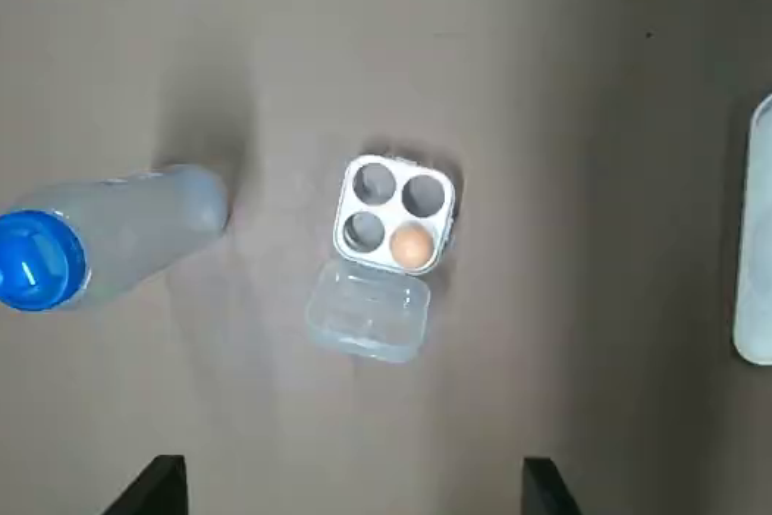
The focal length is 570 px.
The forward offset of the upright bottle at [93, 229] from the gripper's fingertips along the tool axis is 0.22 meters.
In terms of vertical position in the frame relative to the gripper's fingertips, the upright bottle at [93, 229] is further up.
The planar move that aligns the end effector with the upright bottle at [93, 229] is 0.19 meters to the left and 0.06 meters up.
